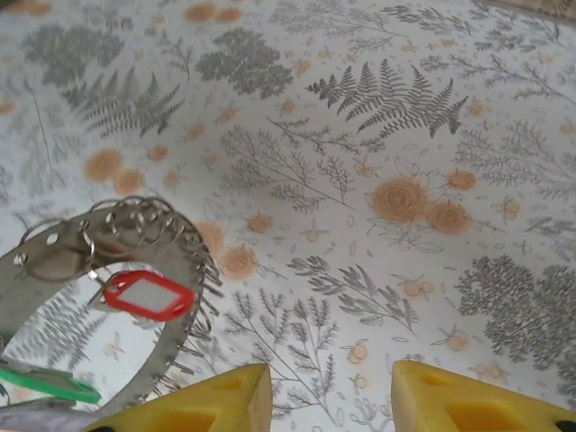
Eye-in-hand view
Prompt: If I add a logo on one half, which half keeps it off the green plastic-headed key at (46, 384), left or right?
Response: Right.

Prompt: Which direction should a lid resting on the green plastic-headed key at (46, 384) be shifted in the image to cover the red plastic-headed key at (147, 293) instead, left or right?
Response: Right.

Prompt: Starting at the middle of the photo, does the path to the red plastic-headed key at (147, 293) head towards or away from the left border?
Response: Towards.

